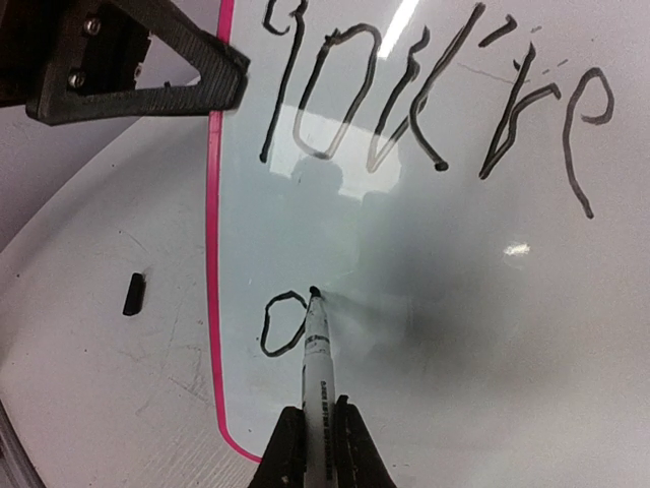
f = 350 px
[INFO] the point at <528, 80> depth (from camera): 90 millimeters
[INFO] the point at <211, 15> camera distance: 494 millimeters
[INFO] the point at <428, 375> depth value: 141 millimeters
